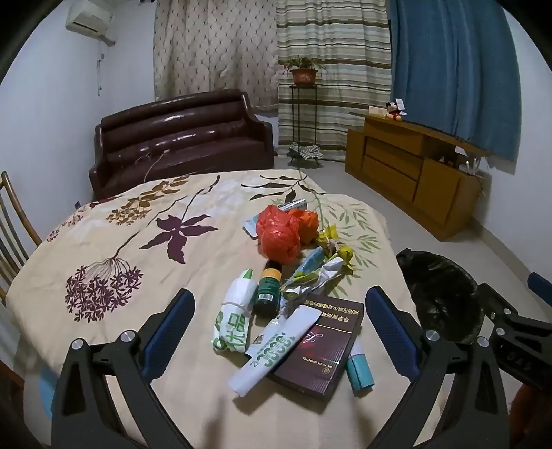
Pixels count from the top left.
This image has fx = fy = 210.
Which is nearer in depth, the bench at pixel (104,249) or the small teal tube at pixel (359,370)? the small teal tube
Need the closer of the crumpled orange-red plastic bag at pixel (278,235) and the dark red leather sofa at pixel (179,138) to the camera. the crumpled orange-red plastic bag
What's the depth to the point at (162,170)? ~1.608 m
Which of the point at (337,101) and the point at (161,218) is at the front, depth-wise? the point at (161,218)
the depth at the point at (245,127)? ~2.265 m
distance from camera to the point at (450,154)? ~1.136 m
